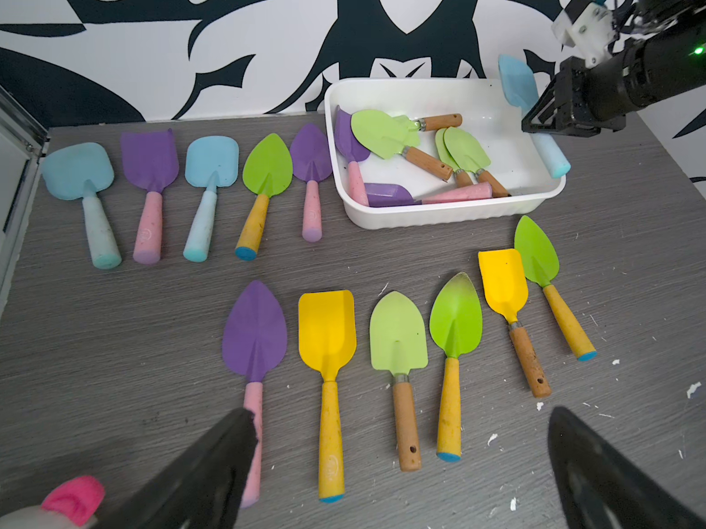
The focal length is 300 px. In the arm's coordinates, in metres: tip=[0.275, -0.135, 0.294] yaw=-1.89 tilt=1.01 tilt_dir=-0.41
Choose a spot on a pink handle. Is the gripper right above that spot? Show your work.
Pink handle: at (148, 240)
Going straight down, the gripper lands at: (358, 442)
Gap right in the picture ≈ -0.267 m
Gap up in the picture ≈ 0.199 m
Picture right, in the arm's axes = (cos(yaw), sin(yaw)) = (cos(-1.89), sin(-1.89)) = (-0.314, -0.949)
Picture up, in the arm's axes = (-sin(yaw), cos(yaw)) = (0.949, -0.314)
Move = gap right × picture right + gap up × picture up = -0.267 × (-0.314, -0.949) + 0.199 × (0.949, -0.314) = (0.273, 0.191) m
Goal = tip + move = (0.275, -0.135) + (0.273, 0.191) = (0.548, 0.056) m
Distance to move = √(0.273² + 0.191²) = 0.333 m
Lined up (within 0.02 m)? 0.333 ≥ 0.02, so no
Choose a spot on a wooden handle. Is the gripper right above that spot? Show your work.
Wooden handle: at (531, 366)
Going straight down, the gripper lands at: (358, 442)
Gap right in the picture ≈ 0.208 m
Gap up in the picture ≈ 0.076 m
Picture right, in the arm's axes = (cos(yaw), sin(yaw)) = (cos(-1.89), sin(-1.89)) = (-0.314, -0.949)
Picture up, in the arm's axes = (-sin(yaw), cos(yaw)) = (0.949, -0.314)
Move = gap right × picture right + gap up × picture up = 0.208 × (-0.314, -0.949) + 0.076 × (0.949, -0.314) = (0.007, -0.221) m
Goal = tip + move = (0.275, -0.135) + (0.007, -0.221) = (0.282, -0.356) m
Distance to move = √(0.007² + (-0.221)²) = 0.221 m
Lined up (within 0.02 m)? 0.221 ≥ 0.02, so no
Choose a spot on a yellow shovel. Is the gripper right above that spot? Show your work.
Yellow shovel: at (327, 310)
Going straight down, the gripper lands at: (358, 442)
Gap right in the picture ≈ -0.046 m
Gap up in the picture ≈ 0.131 m
Picture right, in the arm's axes = (cos(yaw), sin(yaw)) = (cos(-1.89), sin(-1.89)) = (-0.314, -0.949)
Picture up, in the arm's axes = (-sin(yaw), cos(yaw)) = (0.949, -0.314)
Move = gap right × picture right + gap up × picture up = -0.046 × (-0.314, -0.949) + 0.131 × (0.949, -0.314) = (0.139, 0.003) m
Goal = tip + move = (0.275, -0.135) + (0.139, 0.003) = (0.414, -0.132) m
Distance to move = √(0.139² + 0.003²) = 0.139 m
Lined up (within 0.02 m)? 0.139 ≥ 0.02, so no
